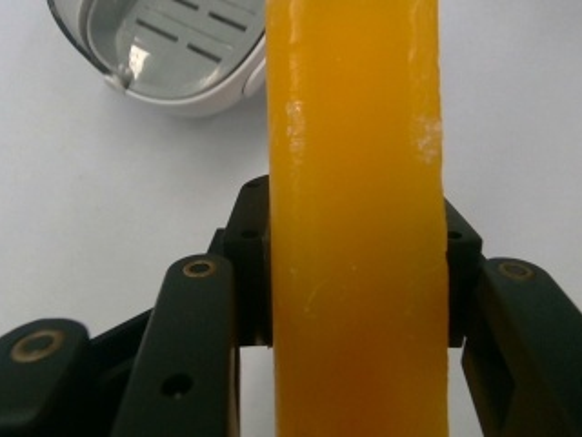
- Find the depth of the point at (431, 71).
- roughly 7.3 centimetres
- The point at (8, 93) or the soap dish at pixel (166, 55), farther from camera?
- the point at (8, 93)
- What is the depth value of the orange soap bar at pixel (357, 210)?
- roughly 7.2 centimetres
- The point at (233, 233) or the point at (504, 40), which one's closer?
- the point at (233, 233)
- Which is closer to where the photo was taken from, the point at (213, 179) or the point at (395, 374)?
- the point at (395, 374)
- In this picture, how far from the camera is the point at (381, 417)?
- roughly 7.2 centimetres
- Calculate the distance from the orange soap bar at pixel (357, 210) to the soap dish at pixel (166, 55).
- roughly 13.1 centimetres
